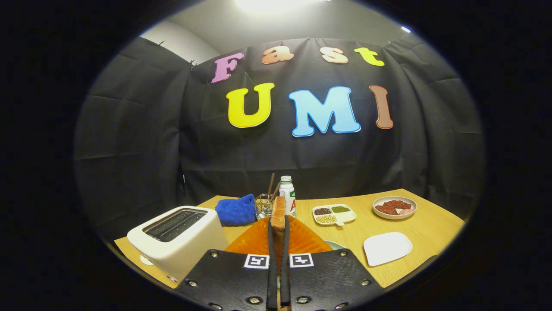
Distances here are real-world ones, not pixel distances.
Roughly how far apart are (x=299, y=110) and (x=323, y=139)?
8.57 inches

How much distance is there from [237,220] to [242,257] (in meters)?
0.465

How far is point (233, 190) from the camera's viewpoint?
33.00 inches

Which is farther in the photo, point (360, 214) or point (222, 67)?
point (222, 67)

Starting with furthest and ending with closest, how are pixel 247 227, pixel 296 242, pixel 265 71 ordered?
pixel 265 71 > pixel 247 227 > pixel 296 242

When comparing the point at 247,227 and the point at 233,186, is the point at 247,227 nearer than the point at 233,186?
Yes

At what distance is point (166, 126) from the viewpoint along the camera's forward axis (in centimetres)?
74.4

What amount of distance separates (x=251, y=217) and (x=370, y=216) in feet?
1.554

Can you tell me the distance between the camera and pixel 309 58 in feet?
2.161

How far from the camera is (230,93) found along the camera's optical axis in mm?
793

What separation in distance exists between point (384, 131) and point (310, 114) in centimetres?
44.1

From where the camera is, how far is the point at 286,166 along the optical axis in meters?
0.743

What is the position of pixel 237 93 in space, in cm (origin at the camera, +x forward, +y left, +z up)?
(78.4, 27.4, 49.8)

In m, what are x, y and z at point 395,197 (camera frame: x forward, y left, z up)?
(0.496, -0.565, -0.204)

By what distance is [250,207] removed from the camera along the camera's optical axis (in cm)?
52.0

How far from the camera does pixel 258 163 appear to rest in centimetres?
78.1

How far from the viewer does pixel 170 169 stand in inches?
31.72
